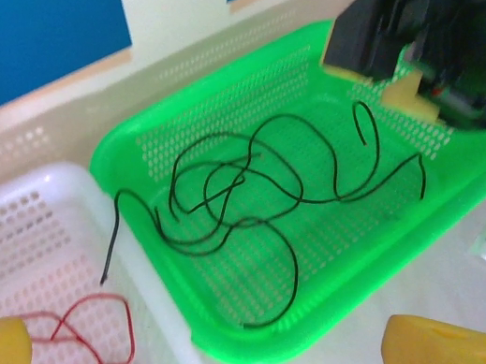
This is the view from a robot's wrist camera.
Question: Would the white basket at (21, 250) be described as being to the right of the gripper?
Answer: No

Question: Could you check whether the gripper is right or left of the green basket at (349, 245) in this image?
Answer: Left

